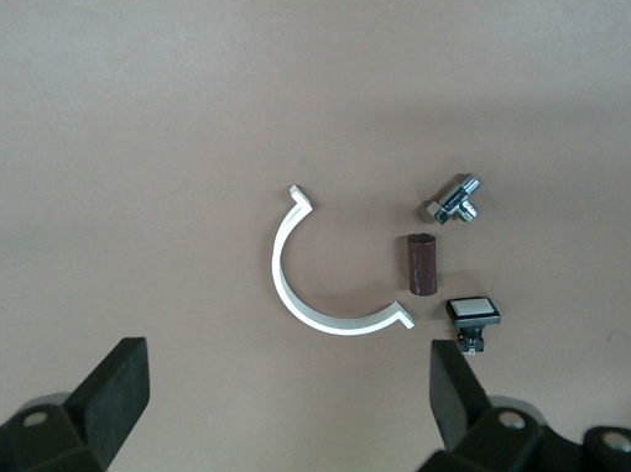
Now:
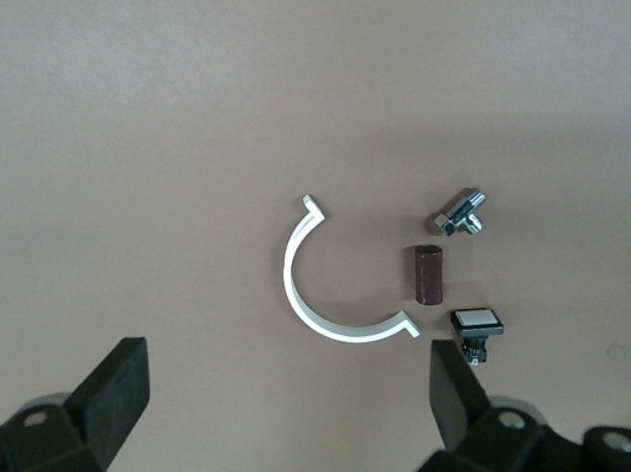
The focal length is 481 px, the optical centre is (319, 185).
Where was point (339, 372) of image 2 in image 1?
[333, 365]
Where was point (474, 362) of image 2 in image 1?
[471, 352]
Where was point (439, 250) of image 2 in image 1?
[433, 239]
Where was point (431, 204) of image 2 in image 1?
[423, 192]
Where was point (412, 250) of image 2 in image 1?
[405, 239]
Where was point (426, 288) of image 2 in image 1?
[420, 278]
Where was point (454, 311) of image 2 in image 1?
[450, 301]
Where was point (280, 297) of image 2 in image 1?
[269, 290]
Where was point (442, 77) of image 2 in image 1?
[431, 58]
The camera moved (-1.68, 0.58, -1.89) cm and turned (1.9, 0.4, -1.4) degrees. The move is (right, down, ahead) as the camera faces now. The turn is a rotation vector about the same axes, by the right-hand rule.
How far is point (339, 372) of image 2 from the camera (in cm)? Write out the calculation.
Same point in image 1: (333, 365)
Lens distortion: small
Without the rotation = (333, 365) rotated by (-1.9, -0.4, 1.4) degrees = (325, 384)
Parallax in x = 325 - 339 = -14 px
Pixels from centre = 325 - 319 = 6 px
Depth = (focal length * move right - pixels from centre * move ahead) / parallax = (481 * (-1.68) - 6 * (-1.89)) / (-14) = (-808.08 - (-11.34)) / (-14) = -796.74 / (-14) = 56.9 cm
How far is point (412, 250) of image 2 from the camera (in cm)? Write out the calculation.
Same point in image 1: (405, 239)
Lens distortion: small
Without the rotation = (405, 239) rotated by (-1.9, -0.4, 1.4) degrees = (400, 257)
Parallax in x = 400 - 412 = -12 px
Pixels from centre = 400 - 319 = 81 px
Depth = (focal length * move right - pixels from centre * move ahead) / parallax = (481 * (-1.68) - 81 * (-1.89)) / (-12) = (-808.08 - (-153.09)) / (-12) = -654.99 / (-12) = 54.6 cm
